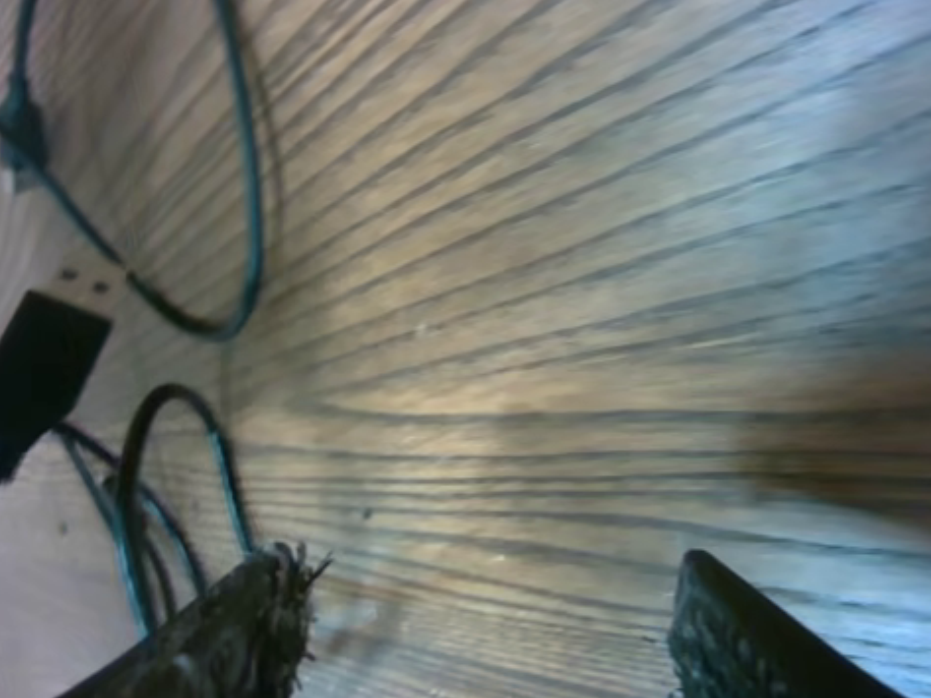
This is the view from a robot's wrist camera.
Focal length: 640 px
lateral and vertical TCP move to the USB plug near column 42, row 360	Left by 8.5 centimeters, up by 2.0 centimeters
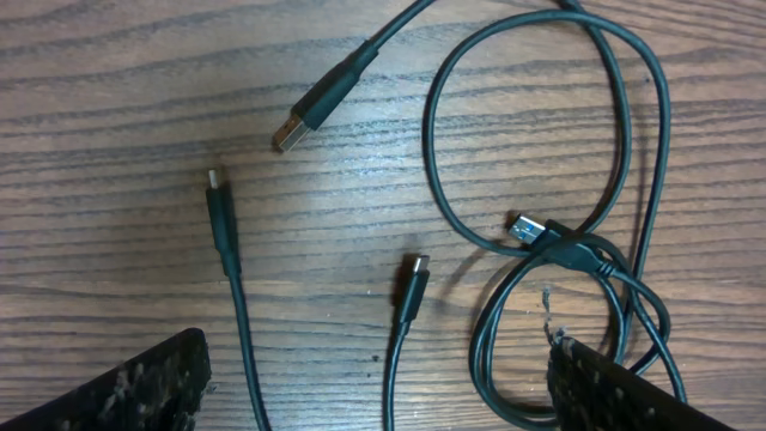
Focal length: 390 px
lateral and vertical TCP move to the USB plug near column 314, row 110	Left by 2.4 centimeters, up by 4.5 centimeters
